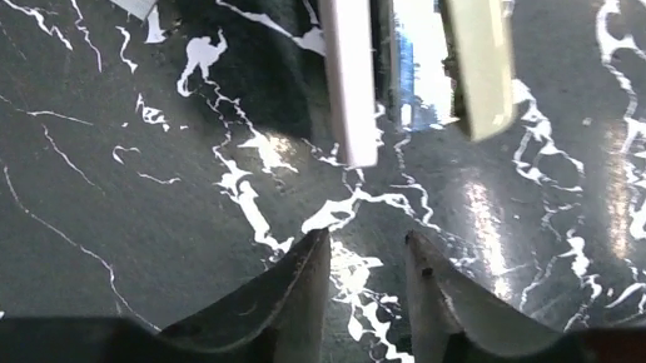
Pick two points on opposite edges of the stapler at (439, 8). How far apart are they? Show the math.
Actual span ≈ 4.8 cm
Edge pixels: (323, 21), (503, 1)
Apparent span = √((503 - 323)² + (21 - 1)²) = 181 px
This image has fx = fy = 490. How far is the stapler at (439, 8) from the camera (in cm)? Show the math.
Distance = focal length · actual span / apparent span = 490 · 4.8 / 181 = 13.0 cm
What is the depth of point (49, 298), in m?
0.184
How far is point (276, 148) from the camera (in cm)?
17.1
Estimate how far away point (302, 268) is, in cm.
10.7
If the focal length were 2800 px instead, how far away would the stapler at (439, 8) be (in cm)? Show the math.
Distance = focal length · actual span / apparent span = 2800 · 4.8 / 181 = 74.3 cm
